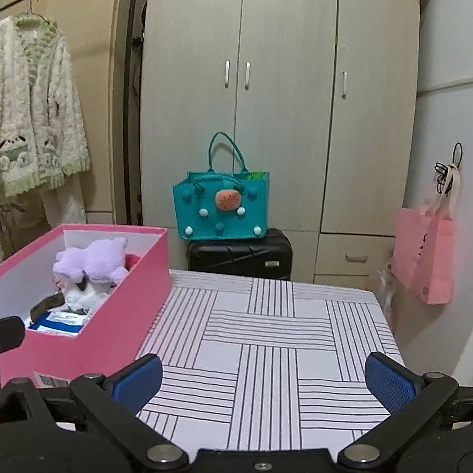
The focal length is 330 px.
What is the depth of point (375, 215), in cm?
129.1
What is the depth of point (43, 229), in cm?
128.5
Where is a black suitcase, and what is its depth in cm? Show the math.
Pixel: (241, 254)
Edges: (187, 246), (293, 255)
Apparent span = √((293 - 187)² + (255 - 246)²) = 106 px
Real span ≈ 35.3 cm
Depth = focal length · real span / apparent span = 330 · 35.3 / 106 = 109.9 cm
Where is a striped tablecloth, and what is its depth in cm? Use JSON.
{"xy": [268, 352], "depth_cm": 42.4}
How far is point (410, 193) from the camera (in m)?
1.229
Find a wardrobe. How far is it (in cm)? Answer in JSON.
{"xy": [281, 101], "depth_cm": 106.8}
